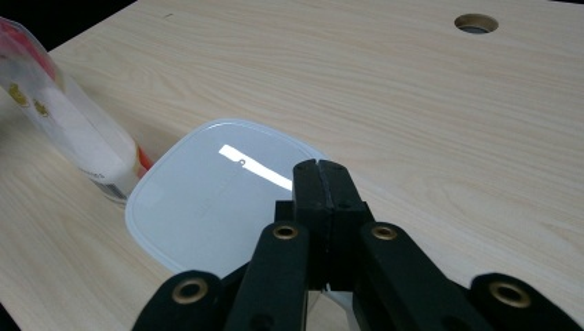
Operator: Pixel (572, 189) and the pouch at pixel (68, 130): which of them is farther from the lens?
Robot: pixel (572, 189)
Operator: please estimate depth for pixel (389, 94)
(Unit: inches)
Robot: 12.4
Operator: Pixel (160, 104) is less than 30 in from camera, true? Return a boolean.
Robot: True
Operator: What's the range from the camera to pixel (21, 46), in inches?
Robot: 6.0
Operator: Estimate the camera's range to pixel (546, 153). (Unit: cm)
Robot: 25.0
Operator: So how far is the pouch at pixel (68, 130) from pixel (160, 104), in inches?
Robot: 7.2
